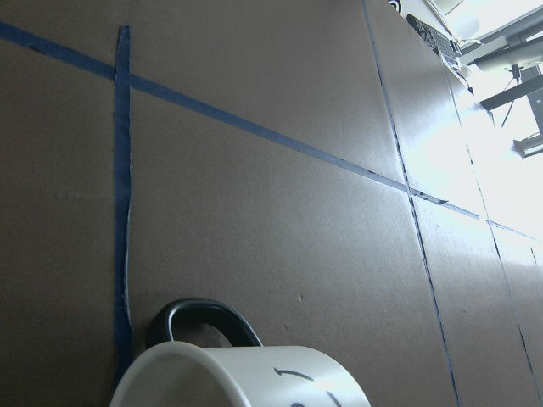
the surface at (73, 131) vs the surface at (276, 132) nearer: The surface at (73, 131)
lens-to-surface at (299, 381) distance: 6.2 in
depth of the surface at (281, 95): 14.2 in
